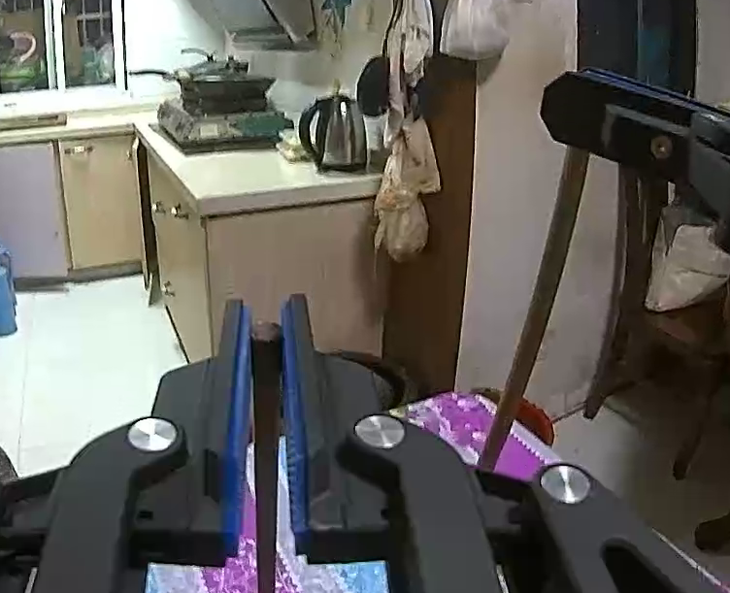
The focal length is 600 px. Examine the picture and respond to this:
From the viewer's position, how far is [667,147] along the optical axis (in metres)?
0.12

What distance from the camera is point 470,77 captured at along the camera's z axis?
125.7 cm

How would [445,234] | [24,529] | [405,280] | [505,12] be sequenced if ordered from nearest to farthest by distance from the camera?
[24,529], [505,12], [445,234], [405,280]

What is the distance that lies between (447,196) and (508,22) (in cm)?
43.6

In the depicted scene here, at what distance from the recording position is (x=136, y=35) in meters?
2.79

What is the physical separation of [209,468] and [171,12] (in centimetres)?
321.5

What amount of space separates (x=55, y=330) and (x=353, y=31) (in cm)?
171.4

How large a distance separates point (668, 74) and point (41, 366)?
99.60 inches

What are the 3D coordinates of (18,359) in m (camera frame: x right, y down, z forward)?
(-1.323, 0.301, 2.049)

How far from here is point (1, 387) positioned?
1.85 meters

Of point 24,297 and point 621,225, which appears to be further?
point 24,297

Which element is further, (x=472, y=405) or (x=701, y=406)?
(x=701, y=406)

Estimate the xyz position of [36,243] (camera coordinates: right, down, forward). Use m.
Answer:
(-1.547, -0.207, 2.520)

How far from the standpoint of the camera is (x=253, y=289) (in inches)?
60.33

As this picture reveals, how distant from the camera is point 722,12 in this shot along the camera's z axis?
1740mm

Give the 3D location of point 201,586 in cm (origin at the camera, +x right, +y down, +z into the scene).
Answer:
(-13.2, 26.7, 47.7)

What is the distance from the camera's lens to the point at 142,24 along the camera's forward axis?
2.77 meters

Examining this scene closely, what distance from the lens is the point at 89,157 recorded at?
2.48 meters

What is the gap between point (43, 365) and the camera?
6.674ft

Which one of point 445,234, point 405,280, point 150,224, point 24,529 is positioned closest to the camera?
point 24,529

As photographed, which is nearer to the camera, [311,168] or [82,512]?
[82,512]

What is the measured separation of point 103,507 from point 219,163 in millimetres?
1733

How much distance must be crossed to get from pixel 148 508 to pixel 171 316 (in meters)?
2.36
